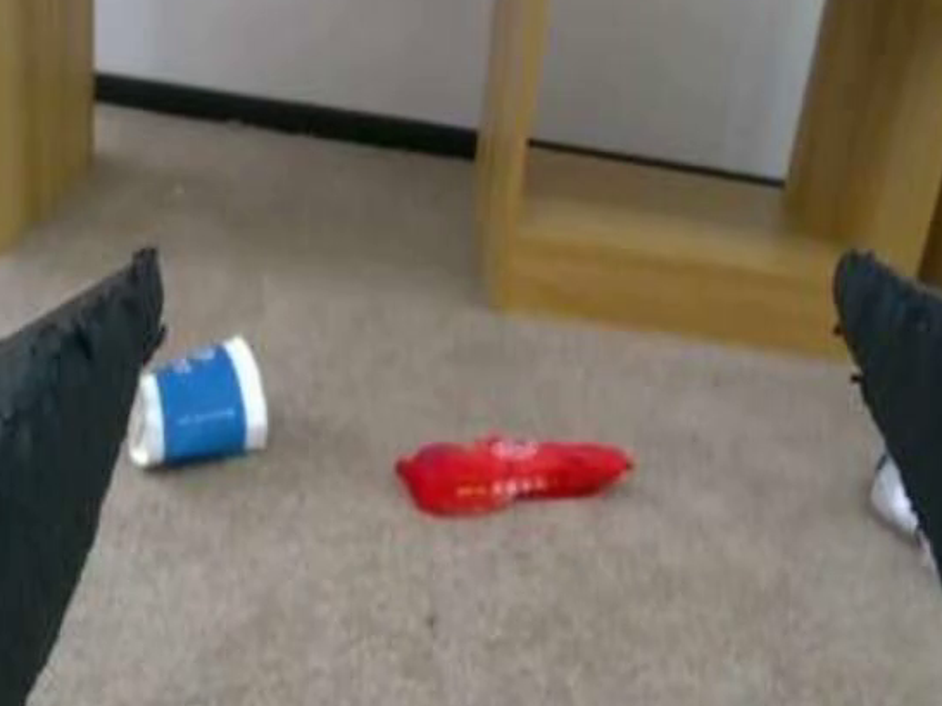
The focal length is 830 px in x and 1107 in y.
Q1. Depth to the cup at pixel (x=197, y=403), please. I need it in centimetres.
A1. about 73.7 centimetres

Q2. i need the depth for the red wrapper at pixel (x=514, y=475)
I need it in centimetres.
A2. about 76.5 centimetres

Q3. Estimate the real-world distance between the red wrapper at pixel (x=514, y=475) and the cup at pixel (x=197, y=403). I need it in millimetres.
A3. about 293 millimetres

